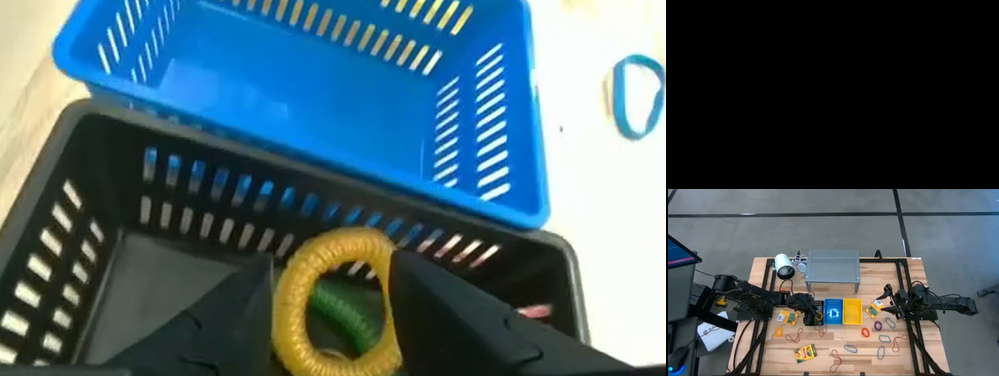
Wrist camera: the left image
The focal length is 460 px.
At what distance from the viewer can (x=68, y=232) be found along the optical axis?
0.117 meters

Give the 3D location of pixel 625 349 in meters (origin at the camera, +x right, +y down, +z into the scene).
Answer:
(0.129, 0.072, 0.211)

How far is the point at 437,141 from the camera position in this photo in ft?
0.702

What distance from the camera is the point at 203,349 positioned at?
0.060 meters

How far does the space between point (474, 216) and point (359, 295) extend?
5.1 centimetres

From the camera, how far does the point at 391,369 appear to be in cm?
14.8

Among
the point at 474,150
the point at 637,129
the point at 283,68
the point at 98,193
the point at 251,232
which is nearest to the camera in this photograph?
the point at 98,193

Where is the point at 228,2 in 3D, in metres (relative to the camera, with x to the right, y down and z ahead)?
(-0.049, -0.087, 0.210)

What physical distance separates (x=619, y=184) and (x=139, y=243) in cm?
24.6

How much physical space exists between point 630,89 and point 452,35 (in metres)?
0.161

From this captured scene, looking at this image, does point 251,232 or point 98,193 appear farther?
point 251,232

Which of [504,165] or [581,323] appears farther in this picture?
[504,165]

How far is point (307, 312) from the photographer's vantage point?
16.0cm

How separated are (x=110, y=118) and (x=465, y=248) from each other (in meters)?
0.113

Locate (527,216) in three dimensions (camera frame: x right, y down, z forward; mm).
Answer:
(58, 9, 143)

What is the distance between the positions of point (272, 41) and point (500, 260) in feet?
0.455

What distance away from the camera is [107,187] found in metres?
0.132

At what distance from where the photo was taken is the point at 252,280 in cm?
8.6

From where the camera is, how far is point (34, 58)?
171 millimetres

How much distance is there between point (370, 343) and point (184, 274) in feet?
0.223

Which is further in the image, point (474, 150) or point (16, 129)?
point (474, 150)

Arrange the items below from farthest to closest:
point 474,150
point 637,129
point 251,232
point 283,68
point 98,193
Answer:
point 637,129 → point 283,68 → point 474,150 → point 251,232 → point 98,193

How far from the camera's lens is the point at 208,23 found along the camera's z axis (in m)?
0.207
